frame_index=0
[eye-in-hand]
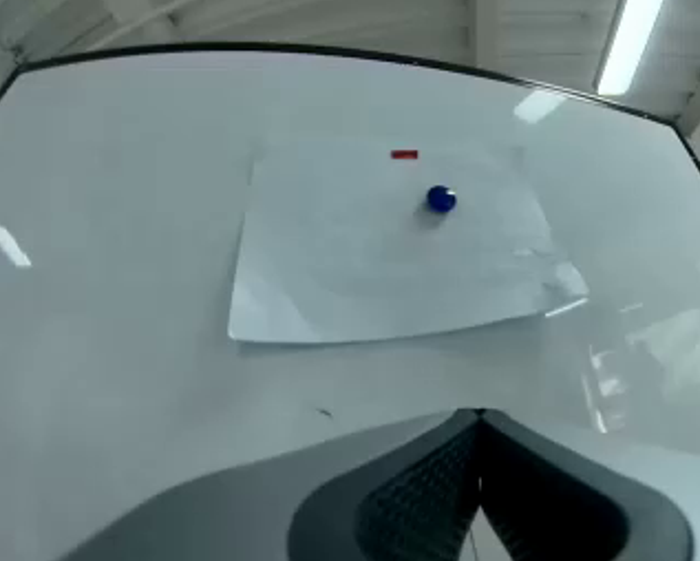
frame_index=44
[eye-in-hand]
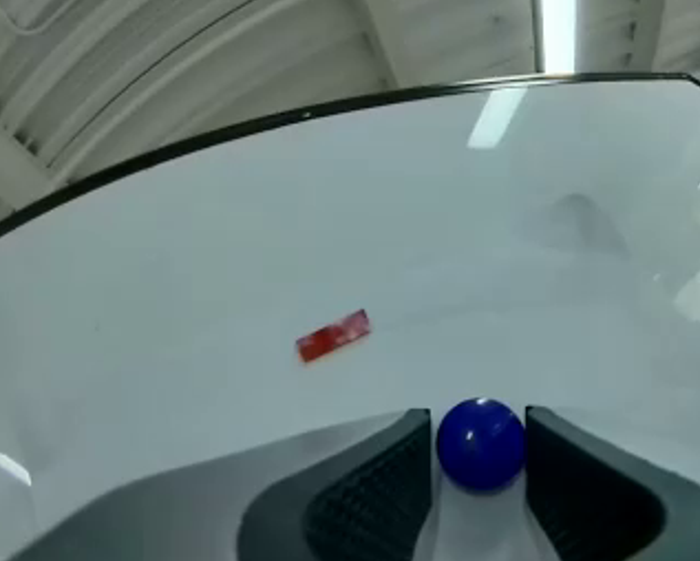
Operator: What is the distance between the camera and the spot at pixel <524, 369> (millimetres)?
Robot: 113 mm
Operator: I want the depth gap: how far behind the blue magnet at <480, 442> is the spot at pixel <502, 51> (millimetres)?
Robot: 1256 mm
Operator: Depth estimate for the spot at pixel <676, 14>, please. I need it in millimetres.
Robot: 1004 mm
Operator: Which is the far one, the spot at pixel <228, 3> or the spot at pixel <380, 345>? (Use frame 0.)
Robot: The spot at pixel <228, 3>
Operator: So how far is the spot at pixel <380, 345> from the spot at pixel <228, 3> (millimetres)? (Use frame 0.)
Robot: 1878 mm
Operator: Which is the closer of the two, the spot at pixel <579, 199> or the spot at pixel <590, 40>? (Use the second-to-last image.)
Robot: The spot at pixel <579, 199>
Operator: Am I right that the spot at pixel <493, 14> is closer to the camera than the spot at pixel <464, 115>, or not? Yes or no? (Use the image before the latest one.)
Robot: No
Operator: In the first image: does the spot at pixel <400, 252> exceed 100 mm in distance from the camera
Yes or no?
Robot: Yes
